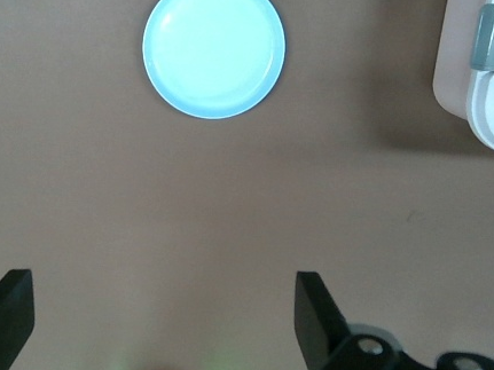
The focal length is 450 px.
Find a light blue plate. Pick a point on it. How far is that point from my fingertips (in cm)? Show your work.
Where the fingertips would meet: pixel (163, 296), depth ≈ 16.4 cm
Light blue plate: pixel (214, 37), depth ≈ 58.7 cm
Ahead = object depth - fingertip depth = 58.7 - 16.4 = 42.3 cm
Right of the fingertips ≈ 4.1 cm
Down from the fingertips ≈ -18.3 cm
Straight-line distance = sqrt(ahead^2 + right^2 + down^2) = sqrt(42.3^2 + 4.1^2 + (-18.3)^2) = 46.3 cm
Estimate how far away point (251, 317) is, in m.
0.687
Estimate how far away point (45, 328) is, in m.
0.706
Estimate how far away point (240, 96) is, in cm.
60.2
